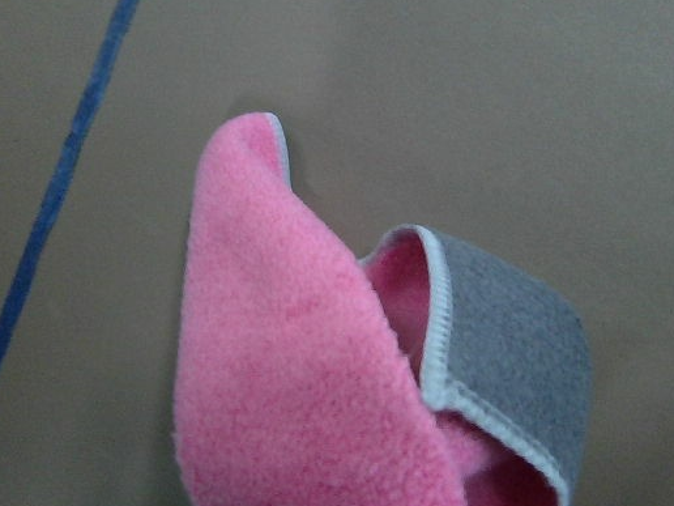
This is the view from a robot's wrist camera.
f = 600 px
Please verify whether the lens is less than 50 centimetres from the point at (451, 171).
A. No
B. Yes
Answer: B. Yes
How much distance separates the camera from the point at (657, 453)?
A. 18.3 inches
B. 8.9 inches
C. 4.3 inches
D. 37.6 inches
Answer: B. 8.9 inches
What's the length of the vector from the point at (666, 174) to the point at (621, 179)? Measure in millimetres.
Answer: 15 millimetres
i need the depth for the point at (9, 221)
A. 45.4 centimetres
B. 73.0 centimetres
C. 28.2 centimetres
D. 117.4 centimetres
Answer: C. 28.2 centimetres
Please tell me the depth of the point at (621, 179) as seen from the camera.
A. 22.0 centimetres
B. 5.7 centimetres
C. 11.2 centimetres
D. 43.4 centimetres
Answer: A. 22.0 centimetres
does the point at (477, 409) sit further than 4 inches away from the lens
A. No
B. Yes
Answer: B. Yes
